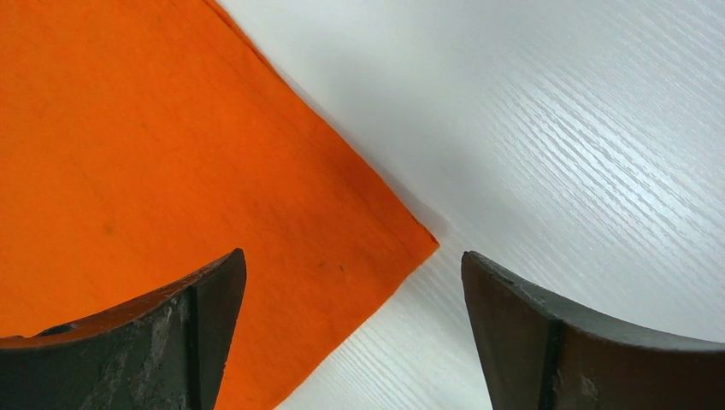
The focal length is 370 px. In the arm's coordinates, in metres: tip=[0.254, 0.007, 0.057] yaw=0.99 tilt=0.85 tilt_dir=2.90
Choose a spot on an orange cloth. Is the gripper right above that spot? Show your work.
Orange cloth: pixel (172, 162)
Where the gripper would land: (385, 240)
Error right in the image ≈ -0.136 m
Error up in the image ≈ 0.041 m
Image right, in the arm's axes = (cos(yaw), sin(yaw)) = (cos(0.99), sin(0.99)) = (0.549, 0.836)
Image up, in the arm's axes = (-sin(yaw), cos(yaw)) = (-0.836, 0.549)
Move = error right × image right + error up × image up = -0.136 × (0.549, 0.836) + 0.041 × (-0.836, 0.549) = (-0.109, -0.091) m
New position = tip + move = (0.254, 0.007) + (-0.109, -0.091) = (0.145, -0.084) m
Length of the move = √((-0.109)² + (-0.091)²) = 0.142 m
Lined up (within 0.02 m)? 0.142 ≥ 0.02, so no
